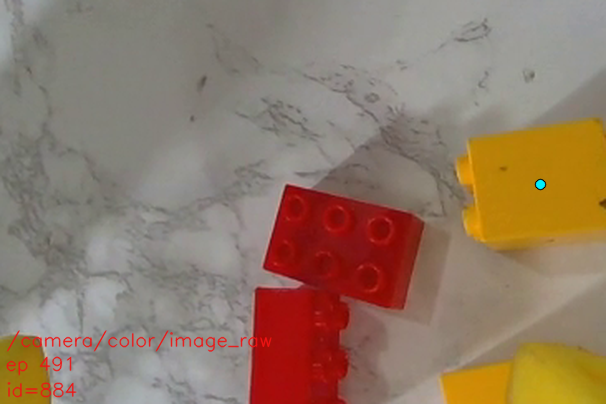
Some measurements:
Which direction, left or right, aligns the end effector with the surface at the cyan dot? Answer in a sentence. I'm going with right.
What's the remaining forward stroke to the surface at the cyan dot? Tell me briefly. About 9.4 cm, forward only.
